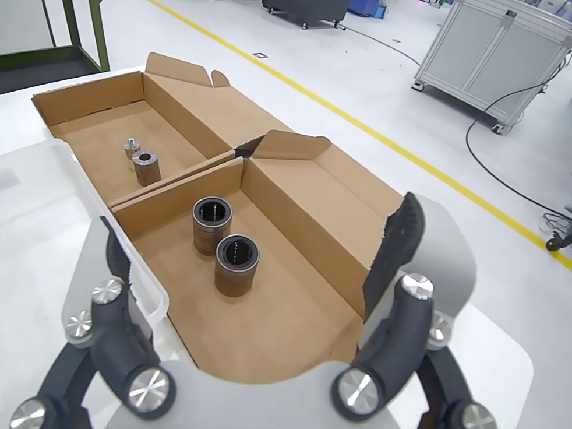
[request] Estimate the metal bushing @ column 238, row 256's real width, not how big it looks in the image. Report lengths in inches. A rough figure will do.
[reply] approximately 2 inches
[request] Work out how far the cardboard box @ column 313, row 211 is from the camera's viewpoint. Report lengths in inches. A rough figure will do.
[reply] approximately 16 inches
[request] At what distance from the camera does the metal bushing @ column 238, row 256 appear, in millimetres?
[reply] approximately 357 millimetres
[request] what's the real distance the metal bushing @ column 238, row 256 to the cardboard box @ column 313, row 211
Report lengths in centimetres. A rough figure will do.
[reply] approximately 13 centimetres
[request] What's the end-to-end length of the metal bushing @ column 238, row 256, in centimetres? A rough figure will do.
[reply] approximately 8 centimetres
